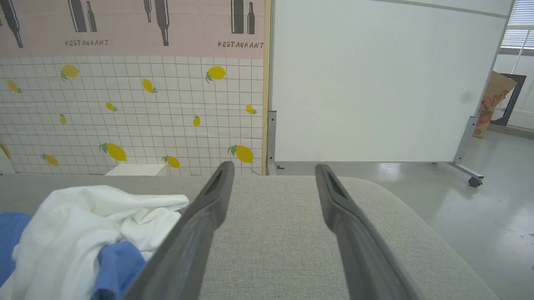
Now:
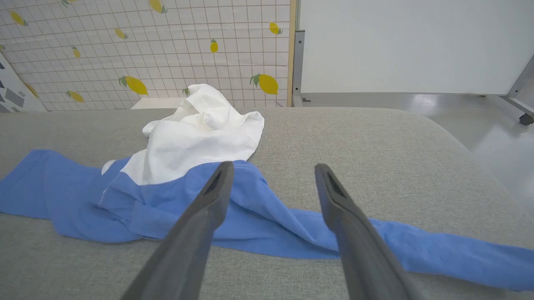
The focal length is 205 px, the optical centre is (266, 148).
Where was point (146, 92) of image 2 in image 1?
[125, 159]
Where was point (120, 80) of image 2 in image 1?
[101, 146]
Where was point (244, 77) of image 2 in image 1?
[222, 147]
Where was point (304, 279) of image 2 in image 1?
out of view
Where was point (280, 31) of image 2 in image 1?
[255, 111]
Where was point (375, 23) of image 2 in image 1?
[333, 107]
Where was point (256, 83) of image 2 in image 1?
[233, 153]
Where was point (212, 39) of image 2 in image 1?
[196, 115]
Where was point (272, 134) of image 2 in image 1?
[241, 200]
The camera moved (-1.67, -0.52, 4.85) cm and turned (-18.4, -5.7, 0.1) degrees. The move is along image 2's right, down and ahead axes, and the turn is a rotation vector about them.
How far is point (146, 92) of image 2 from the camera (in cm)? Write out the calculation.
Match in image 1: (125, 159)
Lens distortion: small
With the camera's turn undone = (125, 159) rotated by (18.4, 5.7, -0.1) degrees = (149, 93)
Shift in x = 149 − 146 = 3 px, too small to triangulate
Depth by eye ≈ 92.6 cm
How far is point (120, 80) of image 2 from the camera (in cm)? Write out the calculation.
Match in image 1: (101, 146)
Lens distortion: small
With the camera's turn undone = (101, 146) rotated by (18.4, 5.7, -0.1) degrees = (125, 80)
Shift in x = 125 − 120 = 5 px, too small to triangulate
Depth by eye ≈ 88.8 cm
